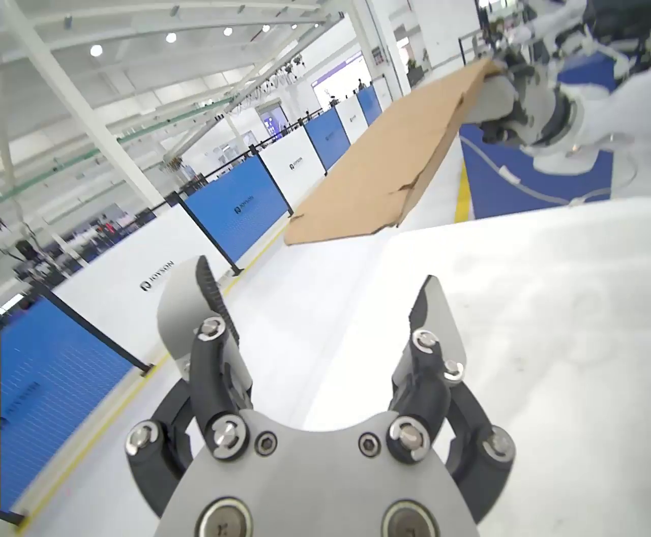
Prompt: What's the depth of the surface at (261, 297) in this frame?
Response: about 225.4 cm

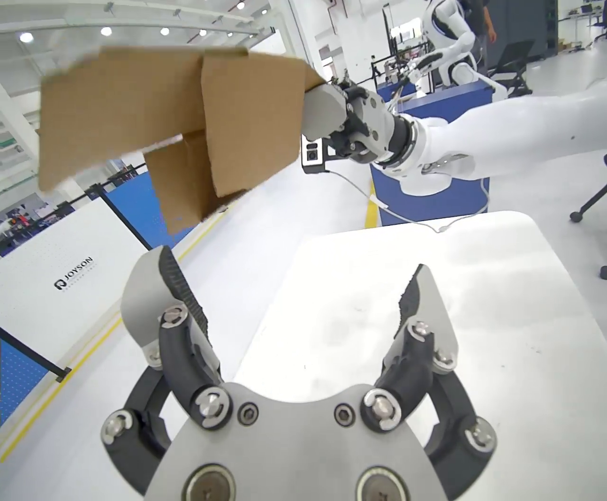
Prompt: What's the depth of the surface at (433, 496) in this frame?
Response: about 4.4 cm

